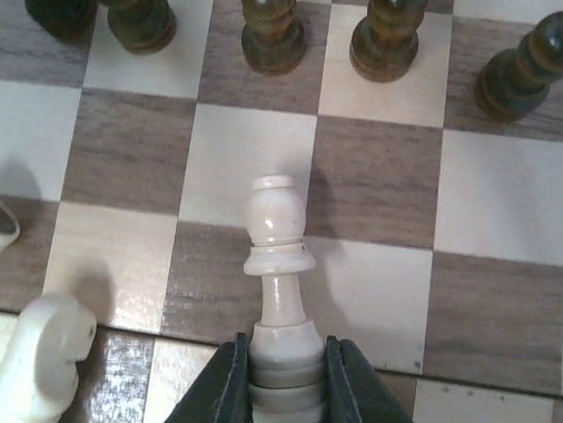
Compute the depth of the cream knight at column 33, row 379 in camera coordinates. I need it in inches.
3.4 inches

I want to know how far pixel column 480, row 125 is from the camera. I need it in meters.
0.106 meters

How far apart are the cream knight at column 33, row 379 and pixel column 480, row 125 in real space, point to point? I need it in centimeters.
11.4 centimeters

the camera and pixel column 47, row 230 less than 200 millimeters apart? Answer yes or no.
yes

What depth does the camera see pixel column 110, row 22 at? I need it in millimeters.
105 millimeters

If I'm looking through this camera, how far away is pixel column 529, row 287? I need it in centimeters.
10.0 centimeters

